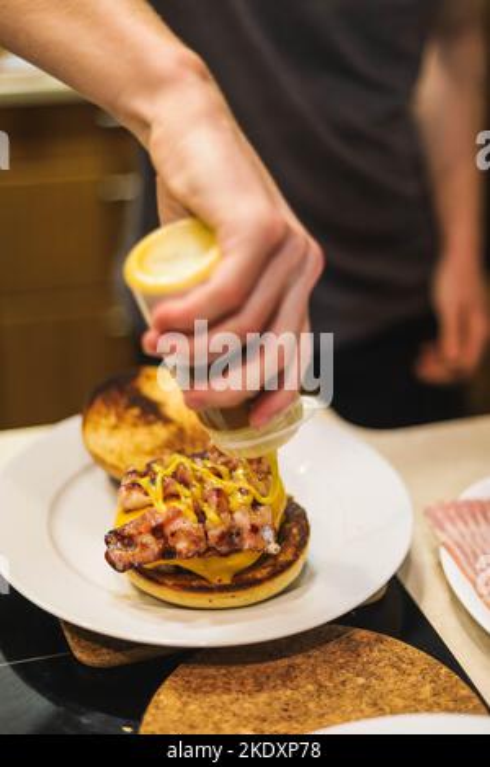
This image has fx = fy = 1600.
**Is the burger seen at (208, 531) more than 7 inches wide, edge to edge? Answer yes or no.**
no

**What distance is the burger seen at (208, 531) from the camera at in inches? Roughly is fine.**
36 inches from the camera.

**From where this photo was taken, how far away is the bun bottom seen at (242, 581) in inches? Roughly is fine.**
Estimated at 37 inches.

